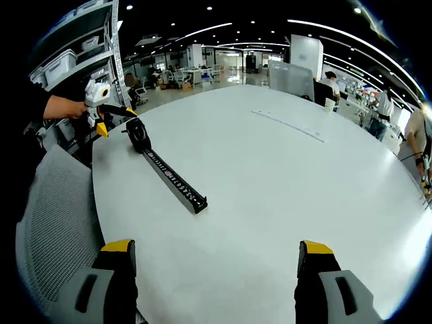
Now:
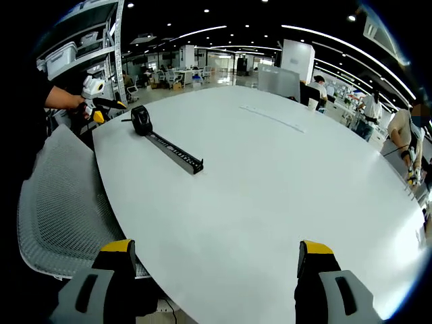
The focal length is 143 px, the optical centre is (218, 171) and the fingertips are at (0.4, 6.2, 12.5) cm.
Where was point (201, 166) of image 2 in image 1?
[204, 202]
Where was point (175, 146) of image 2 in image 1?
[174, 171]
